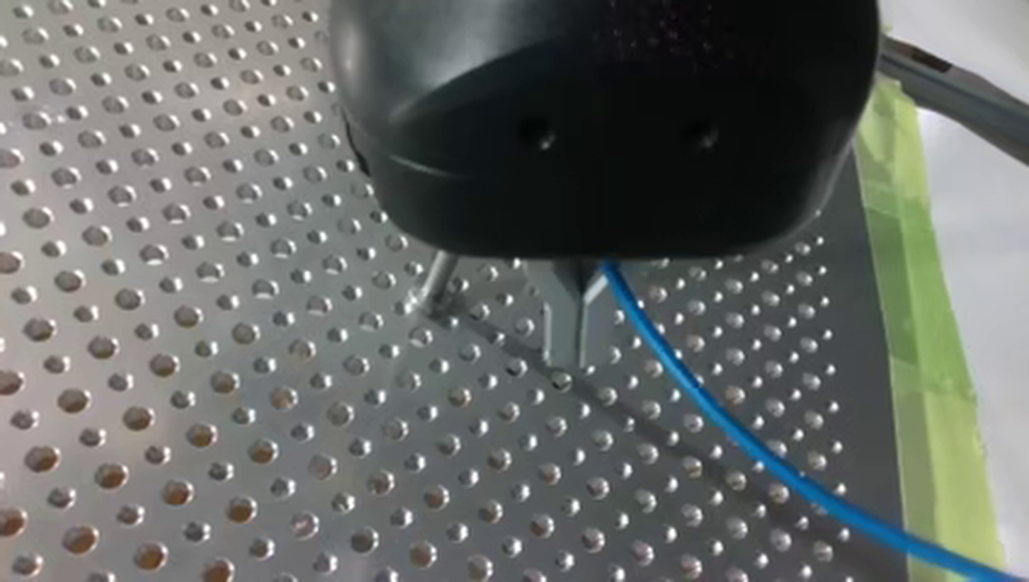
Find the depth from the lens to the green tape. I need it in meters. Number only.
0.336

